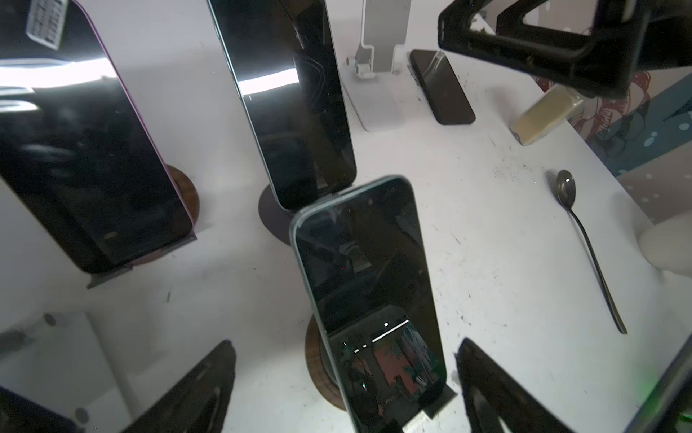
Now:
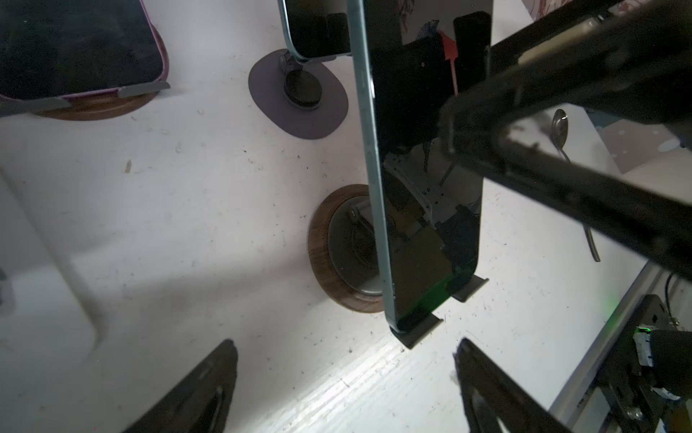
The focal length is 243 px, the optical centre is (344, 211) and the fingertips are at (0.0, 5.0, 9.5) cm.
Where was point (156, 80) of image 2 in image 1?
[187, 236]
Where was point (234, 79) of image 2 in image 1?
[247, 207]
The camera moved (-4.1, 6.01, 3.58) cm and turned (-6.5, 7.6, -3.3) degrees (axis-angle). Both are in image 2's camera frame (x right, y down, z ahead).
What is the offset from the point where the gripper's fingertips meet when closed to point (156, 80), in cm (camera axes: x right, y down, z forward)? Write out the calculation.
Match in image 1: (187, 236)
Lens distortion: small, but non-square pixels can throw off triangulation
Estimated depth ≈ 13.8 cm
Right of the camera ≈ -10.7 cm
Down from the camera ≈ -7.0 cm
From the fingertips = (right, down, depth) - fingertips = (-10.7, -7.0, 13.8) - (0.0, 5.0, 9.5) = (-10.7, -12.0, 4.3) cm
Would the fingertips close on that exact spot? no
